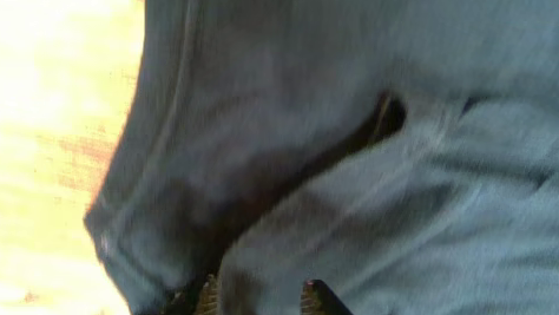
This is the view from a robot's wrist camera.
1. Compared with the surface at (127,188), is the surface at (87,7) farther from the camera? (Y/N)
N.
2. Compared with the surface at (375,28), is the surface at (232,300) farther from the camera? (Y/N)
Y.
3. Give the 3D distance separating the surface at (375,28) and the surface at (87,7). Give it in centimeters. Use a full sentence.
Measured in 3D, the distance from the surface at (375,28) to the surface at (87,7) is 9.8cm.
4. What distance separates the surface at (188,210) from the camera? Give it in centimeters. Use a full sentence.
The depth at the surface at (188,210) is 15.5cm.
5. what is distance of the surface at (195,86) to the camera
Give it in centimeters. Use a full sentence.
The depth at the surface at (195,86) is 13.6cm.
